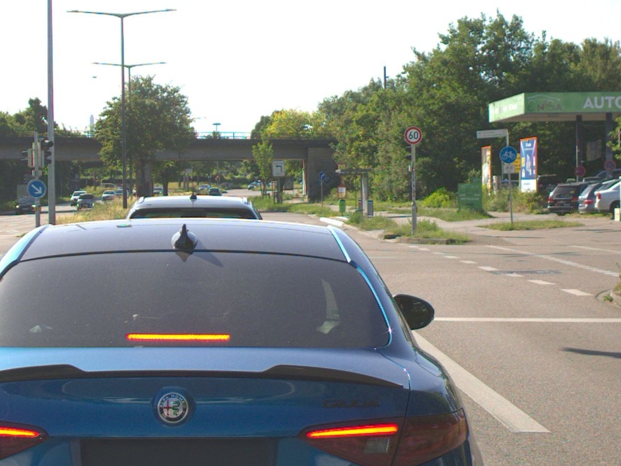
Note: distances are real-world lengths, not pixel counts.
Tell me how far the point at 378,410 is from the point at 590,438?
6763mm

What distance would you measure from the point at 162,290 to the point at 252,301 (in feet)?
0.86

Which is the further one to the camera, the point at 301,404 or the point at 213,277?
the point at 213,277

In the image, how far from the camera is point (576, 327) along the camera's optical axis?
66.2ft

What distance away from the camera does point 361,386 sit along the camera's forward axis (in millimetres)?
4824

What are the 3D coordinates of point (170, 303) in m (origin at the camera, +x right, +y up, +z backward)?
(-0.37, -0.19, -4.69)

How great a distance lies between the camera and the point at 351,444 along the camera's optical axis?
466cm

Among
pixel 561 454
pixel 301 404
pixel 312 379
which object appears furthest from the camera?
pixel 561 454

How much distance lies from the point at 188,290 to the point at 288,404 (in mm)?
626

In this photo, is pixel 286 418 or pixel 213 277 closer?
pixel 286 418

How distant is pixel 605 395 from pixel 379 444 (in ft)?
30.7

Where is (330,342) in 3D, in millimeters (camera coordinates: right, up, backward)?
(58, -315, -5111)

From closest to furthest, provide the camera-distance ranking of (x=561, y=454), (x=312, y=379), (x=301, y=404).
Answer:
1. (x=301, y=404)
2. (x=312, y=379)
3. (x=561, y=454)

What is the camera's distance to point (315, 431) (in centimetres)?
459

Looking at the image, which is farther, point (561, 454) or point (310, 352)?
point (561, 454)

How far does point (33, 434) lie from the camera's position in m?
4.59

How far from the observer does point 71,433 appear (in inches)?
179

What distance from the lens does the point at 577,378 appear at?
15.0m

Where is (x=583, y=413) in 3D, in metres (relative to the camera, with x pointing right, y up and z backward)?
(1.93, -1.27, -12.48)

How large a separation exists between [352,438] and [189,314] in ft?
1.95

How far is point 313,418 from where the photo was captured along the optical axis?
4603mm

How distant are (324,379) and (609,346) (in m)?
13.6

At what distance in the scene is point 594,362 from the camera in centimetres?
1637
